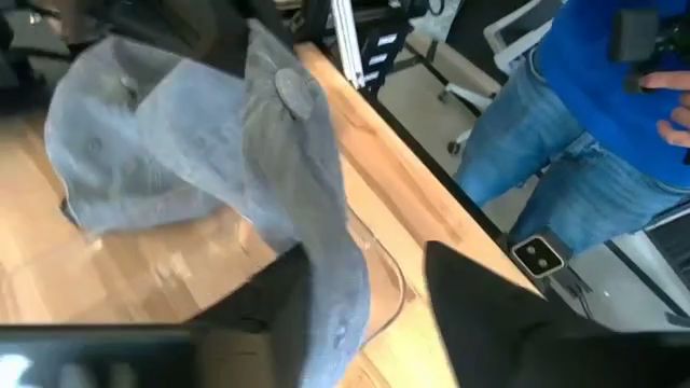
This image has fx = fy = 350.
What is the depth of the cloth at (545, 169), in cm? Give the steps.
Physical size ≈ 38.4 cm
Opposite edges: (483, 115), (619, 233)
Size in the image = √((619 − 483)² + (233 − 115)²) = 180 px
Distance = focal length × physical size / size in the image = 350 × 38.4 / 180 = 74.7 cm
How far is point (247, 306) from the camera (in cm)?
6.5
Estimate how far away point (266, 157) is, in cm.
10.1
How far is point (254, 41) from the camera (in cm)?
12.0
